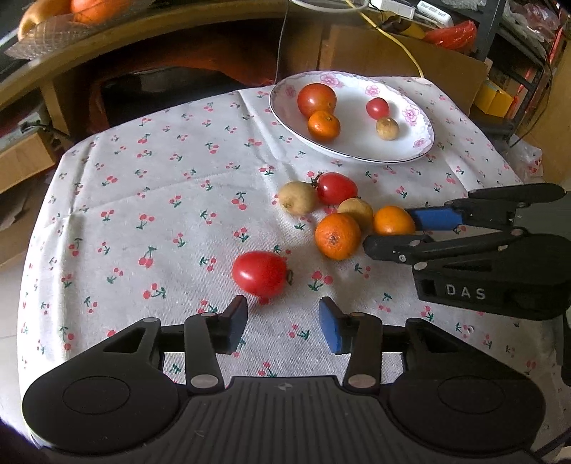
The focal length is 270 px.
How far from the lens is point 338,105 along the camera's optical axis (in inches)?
11.59

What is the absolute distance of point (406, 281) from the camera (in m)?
0.190

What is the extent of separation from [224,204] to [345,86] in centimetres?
23.9

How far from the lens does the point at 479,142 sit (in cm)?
29.8

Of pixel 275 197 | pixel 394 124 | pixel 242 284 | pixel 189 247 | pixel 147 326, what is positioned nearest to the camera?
pixel 147 326

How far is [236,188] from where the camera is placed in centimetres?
22.9

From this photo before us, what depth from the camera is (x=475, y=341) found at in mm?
162

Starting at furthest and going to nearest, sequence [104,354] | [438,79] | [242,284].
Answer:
[438,79] → [242,284] → [104,354]

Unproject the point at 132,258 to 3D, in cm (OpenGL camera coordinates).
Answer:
(-12.0, -1.5, -18.8)

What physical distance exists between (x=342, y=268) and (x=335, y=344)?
94 mm

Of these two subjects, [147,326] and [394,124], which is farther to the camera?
[394,124]

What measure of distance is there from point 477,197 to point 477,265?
3.60 inches

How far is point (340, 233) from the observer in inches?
7.05

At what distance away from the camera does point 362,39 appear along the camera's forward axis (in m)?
0.307

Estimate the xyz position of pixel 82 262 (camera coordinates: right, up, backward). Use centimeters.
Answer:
(-17.1, -1.9, -18.0)

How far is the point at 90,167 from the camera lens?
239 millimetres

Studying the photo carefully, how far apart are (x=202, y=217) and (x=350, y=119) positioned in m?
0.206

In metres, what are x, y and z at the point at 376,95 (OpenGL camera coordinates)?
(0.128, 0.195, -0.300)

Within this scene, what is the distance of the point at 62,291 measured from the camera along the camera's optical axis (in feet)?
0.531

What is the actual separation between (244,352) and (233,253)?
0.073 m

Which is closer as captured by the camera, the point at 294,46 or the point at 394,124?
the point at 394,124

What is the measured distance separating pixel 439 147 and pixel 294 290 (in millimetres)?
260

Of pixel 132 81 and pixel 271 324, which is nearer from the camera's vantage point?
pixel 271 324
